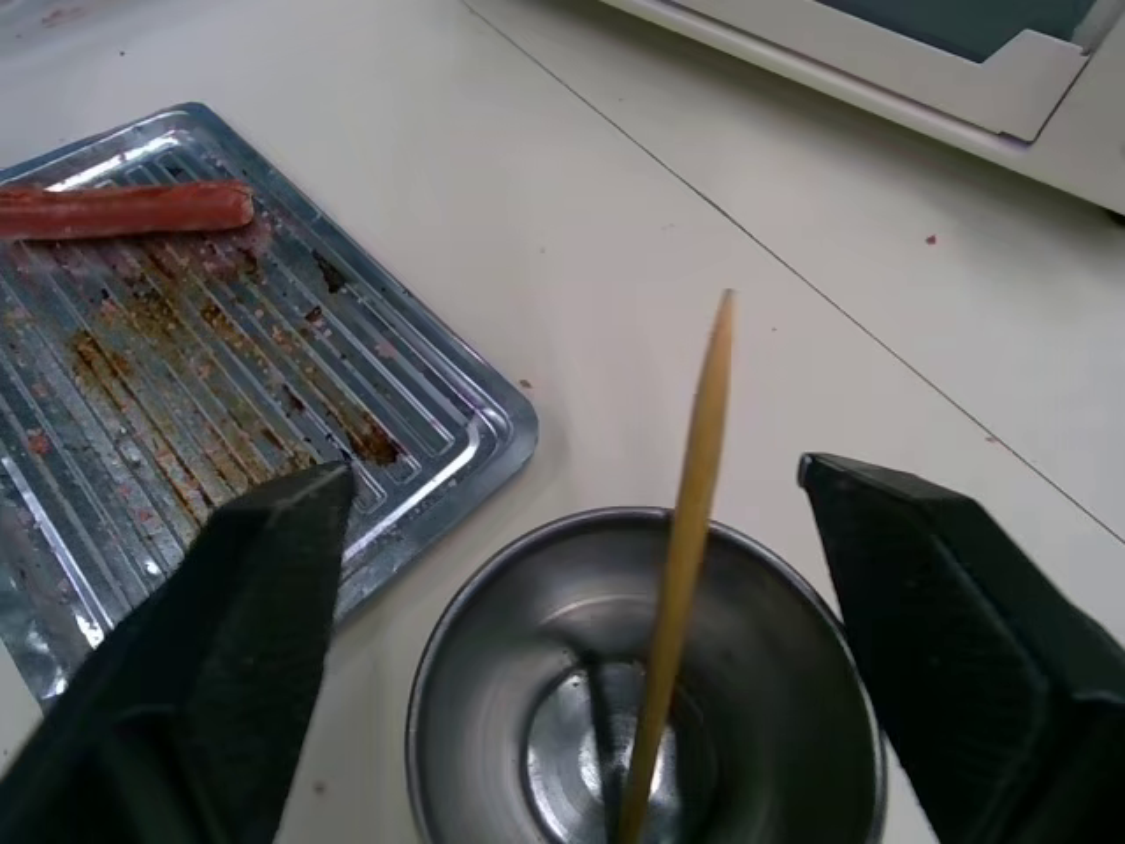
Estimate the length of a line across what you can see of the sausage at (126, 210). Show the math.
Actual span ~ 1.7 cm
Edge pixels: (126, 187), (127, 235)
Apparent span = sqrt((127 - 126)**2 + (235 - 187)**2) = 48 px
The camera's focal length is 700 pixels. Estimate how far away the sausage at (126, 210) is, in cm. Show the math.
Distance from the camera = focal length * actual span / apparent span = 700 * 1.7 / 48 = 24.8 cm
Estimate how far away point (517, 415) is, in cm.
21.6
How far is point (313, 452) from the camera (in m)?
0.214
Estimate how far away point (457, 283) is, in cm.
26.0
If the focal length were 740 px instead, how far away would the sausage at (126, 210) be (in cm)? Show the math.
Distance from the camera = focal length * actual span / apparent span = 740 * 1.7 / 48 = 26.2 cm
